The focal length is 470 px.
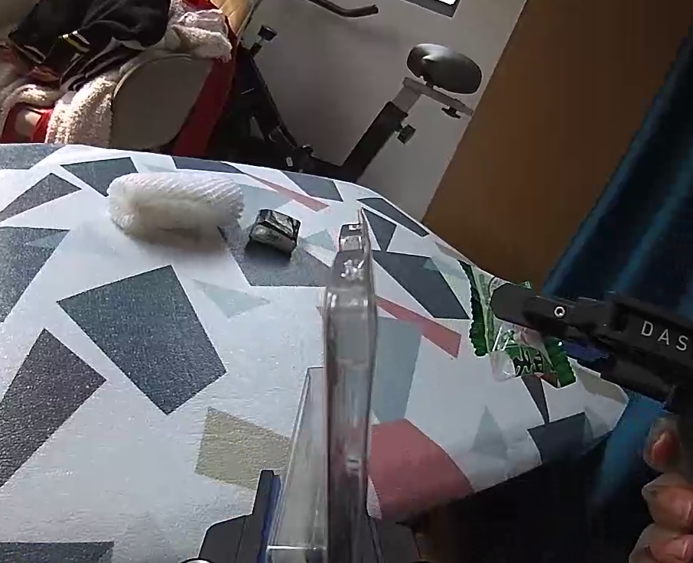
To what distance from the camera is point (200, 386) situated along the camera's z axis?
0.28 meters

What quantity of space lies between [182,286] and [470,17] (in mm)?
1374

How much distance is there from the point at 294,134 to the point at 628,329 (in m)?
1.55

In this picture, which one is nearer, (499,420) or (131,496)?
(131,496)

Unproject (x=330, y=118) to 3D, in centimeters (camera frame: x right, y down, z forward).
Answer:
(-4.7, -55.5, 153.6)

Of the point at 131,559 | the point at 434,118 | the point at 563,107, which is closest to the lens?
the point at 131,559

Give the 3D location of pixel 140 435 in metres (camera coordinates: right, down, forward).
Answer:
(-0.110, 0.080, 0.225)

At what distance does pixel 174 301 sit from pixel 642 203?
75.8 cm

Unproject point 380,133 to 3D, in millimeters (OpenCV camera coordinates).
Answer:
(96, -405, 1240)

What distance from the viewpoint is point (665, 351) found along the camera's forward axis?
15.6 centimetres

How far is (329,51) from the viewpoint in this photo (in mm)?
1477

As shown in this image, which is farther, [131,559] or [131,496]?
[131,496]

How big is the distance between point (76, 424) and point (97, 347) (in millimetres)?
66

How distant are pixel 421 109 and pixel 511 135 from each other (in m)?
0.63

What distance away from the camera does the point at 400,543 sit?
0.08 metres

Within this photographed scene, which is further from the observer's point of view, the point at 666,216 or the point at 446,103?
the point at 446,103

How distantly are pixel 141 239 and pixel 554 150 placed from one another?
73.8 cm

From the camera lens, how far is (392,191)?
4.923ft

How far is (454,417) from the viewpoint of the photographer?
0.35 m

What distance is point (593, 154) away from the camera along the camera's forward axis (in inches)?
30.67

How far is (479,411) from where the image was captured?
0.37 m

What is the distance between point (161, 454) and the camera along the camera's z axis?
0.22 metres

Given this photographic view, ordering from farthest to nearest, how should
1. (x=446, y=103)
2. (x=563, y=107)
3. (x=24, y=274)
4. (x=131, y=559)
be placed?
(x=446, y=103) → (x=563, y=107) → (x=24, y=274) → (x=131, y=559)
